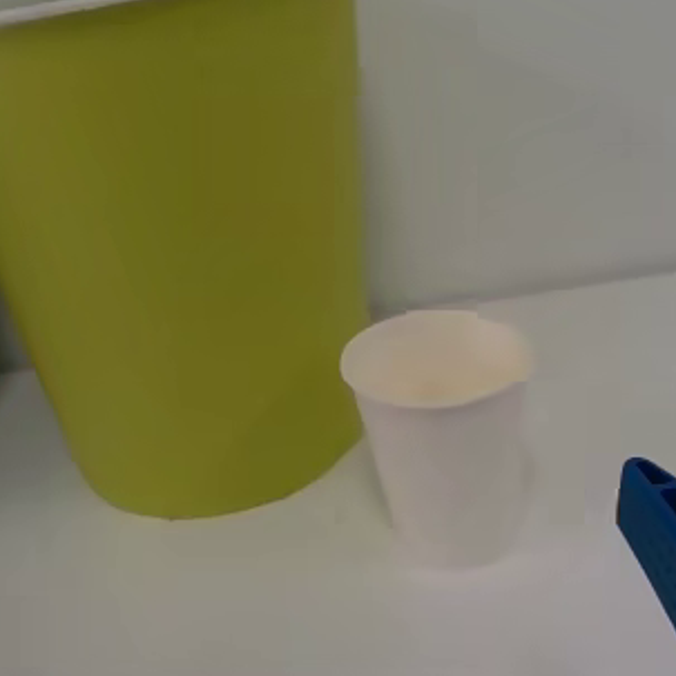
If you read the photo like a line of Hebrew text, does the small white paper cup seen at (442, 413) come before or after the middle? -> before
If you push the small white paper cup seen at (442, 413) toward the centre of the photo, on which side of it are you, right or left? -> right
